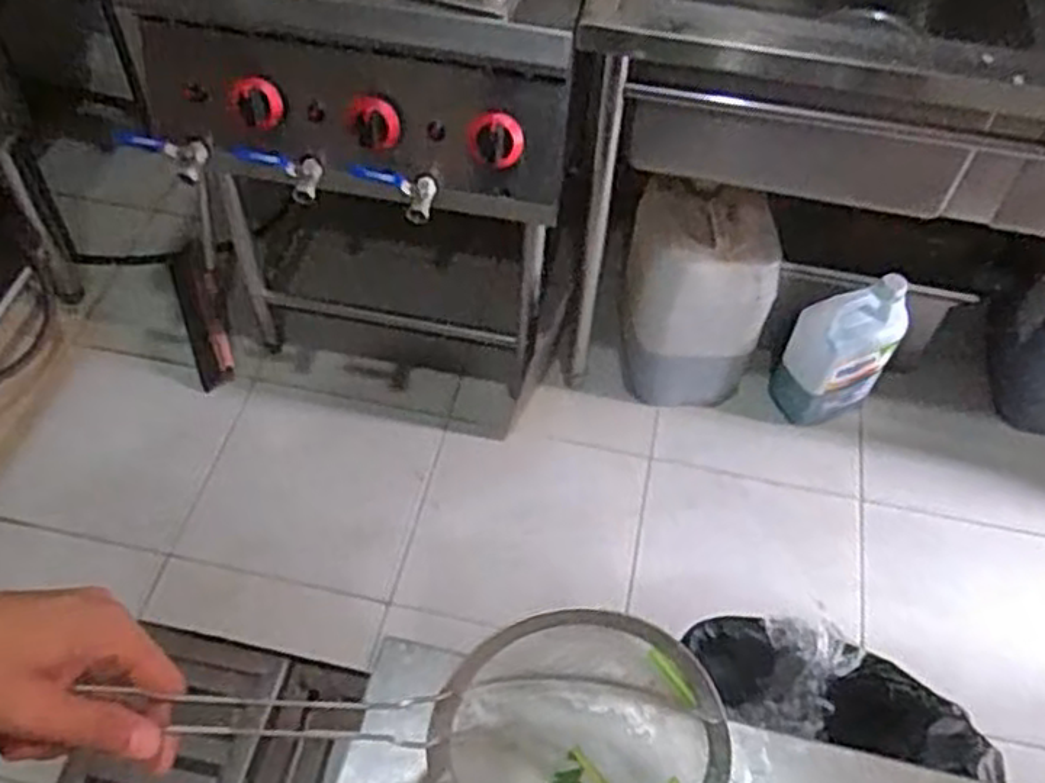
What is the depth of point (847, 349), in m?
1.665
